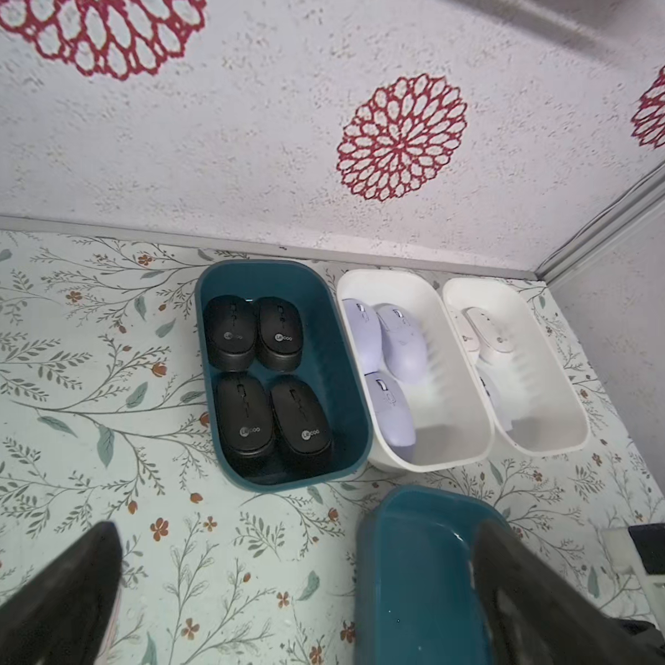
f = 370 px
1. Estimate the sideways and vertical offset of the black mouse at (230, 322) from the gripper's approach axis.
8.5cm to the left, then 10.2cm down
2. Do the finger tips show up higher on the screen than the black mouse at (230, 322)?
no
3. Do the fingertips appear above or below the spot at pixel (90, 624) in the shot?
above
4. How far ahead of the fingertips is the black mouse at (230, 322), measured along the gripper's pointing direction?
33.2cm
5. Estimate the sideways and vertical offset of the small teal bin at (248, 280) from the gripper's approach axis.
6.7cm to the left, then 6.8cm down
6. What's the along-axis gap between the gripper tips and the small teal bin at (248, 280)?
37.3cm
